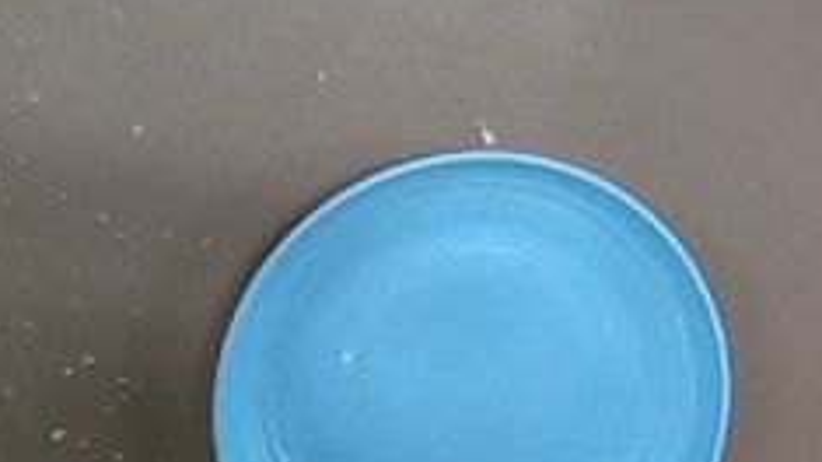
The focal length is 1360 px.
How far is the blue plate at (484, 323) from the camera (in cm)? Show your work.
Real size ≈ 19.8 cm
Opposite edges: (222, 461), (719, 316)
Apparent size = √((719 − 222)² + (461 − 316)²) = 518 px
Distance = focal length × real size ÷ apparent size = 1360 × 19.8 ÷ 518 = 52.0 cm
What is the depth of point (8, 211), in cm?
48.5
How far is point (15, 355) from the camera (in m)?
0.49
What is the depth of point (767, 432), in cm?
58.2
